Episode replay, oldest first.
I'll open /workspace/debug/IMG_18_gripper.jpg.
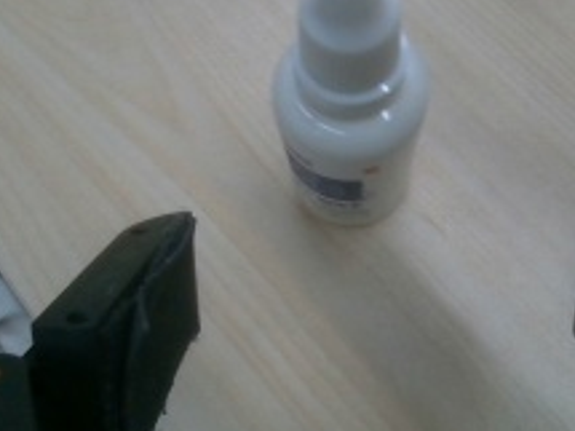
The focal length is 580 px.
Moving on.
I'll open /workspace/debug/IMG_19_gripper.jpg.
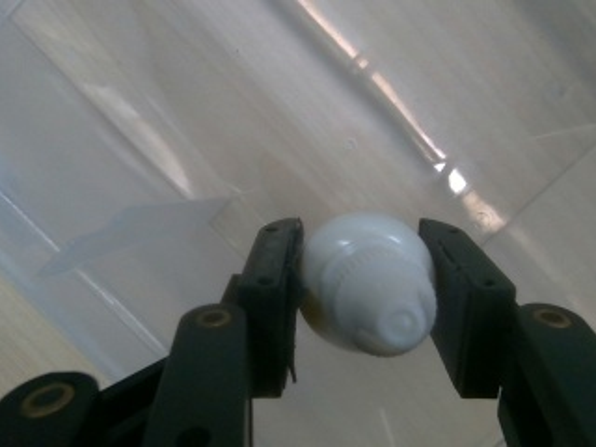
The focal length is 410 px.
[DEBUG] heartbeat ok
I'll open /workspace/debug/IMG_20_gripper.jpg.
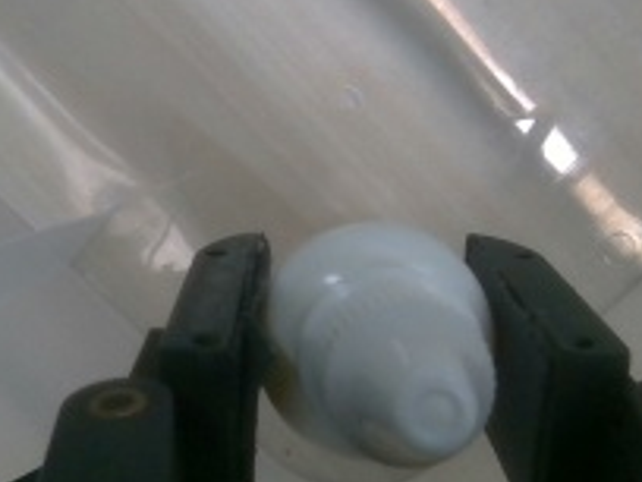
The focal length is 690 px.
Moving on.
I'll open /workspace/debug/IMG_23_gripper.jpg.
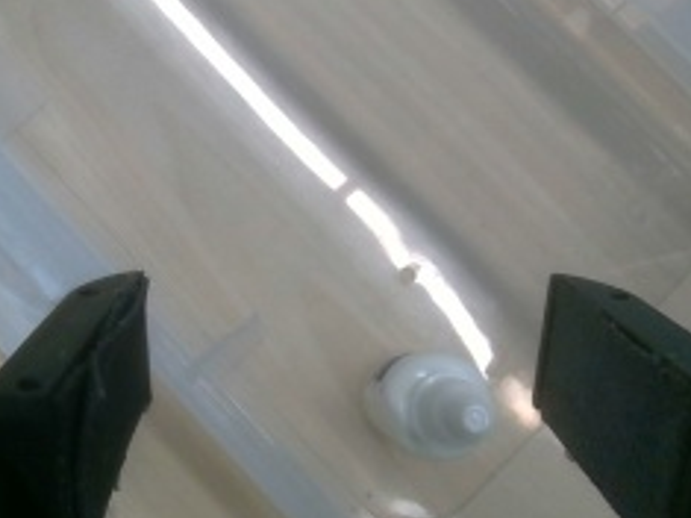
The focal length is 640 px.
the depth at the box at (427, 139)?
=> roughly 24.9 cm
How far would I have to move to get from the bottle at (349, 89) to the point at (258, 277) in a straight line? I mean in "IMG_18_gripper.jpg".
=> roughly 7.1 cm
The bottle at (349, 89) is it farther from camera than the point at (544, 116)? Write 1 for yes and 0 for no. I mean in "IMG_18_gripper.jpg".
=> 0
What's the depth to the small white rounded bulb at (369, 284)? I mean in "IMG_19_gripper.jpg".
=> roughly 7.4 cm
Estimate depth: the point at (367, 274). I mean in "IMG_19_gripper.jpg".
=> roughly 7.5 cm
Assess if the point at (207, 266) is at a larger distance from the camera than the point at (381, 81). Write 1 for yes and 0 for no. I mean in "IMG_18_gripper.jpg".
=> 1
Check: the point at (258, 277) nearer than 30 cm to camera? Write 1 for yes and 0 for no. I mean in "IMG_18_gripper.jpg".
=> 1
